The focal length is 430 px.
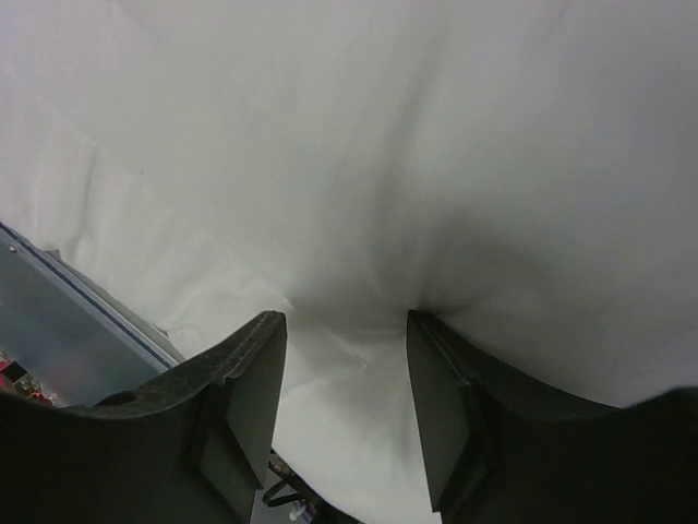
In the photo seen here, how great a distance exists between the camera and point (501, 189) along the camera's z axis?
0.296 ft

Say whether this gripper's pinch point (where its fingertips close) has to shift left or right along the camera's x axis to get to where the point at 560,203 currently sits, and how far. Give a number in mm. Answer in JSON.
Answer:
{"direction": "right", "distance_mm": 46}

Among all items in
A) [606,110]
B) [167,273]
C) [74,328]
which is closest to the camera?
[606,110]

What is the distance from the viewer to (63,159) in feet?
0.491

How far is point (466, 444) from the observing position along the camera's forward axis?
81 mm

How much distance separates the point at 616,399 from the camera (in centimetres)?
10.3

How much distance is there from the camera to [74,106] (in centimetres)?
13.6

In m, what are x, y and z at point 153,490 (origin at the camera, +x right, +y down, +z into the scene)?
(-0.026, 0.031, 0.057)

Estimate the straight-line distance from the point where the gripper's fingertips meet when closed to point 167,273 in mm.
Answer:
68

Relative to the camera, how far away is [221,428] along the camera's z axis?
78 mm

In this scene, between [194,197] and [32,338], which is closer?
[194,197]

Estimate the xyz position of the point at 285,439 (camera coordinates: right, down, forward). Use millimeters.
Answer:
(-28, 83, 198)

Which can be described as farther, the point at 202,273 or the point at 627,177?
the point at 202,273

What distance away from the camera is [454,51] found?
0.263ft

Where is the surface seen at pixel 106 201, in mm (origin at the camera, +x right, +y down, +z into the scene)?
(-86, -21, 153)

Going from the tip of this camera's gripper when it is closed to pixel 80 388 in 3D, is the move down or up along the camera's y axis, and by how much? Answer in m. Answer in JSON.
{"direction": "down", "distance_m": 0.175}

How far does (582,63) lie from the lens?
71 millimetres

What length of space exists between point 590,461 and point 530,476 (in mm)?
12

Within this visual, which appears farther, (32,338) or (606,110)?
(32,338)

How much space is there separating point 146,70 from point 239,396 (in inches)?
3.54

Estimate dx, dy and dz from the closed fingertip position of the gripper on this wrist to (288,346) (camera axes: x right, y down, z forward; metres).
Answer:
(-0.019, 0.013, 0.010)

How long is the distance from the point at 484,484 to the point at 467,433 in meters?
0.010

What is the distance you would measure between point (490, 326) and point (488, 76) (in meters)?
0.063

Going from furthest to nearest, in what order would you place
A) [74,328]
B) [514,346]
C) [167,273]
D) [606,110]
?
1. [74,328]
2. [167,273]
3. [514,346]
4. [606,110]

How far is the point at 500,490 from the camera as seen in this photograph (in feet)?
0.213

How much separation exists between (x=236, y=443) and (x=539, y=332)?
75 mm
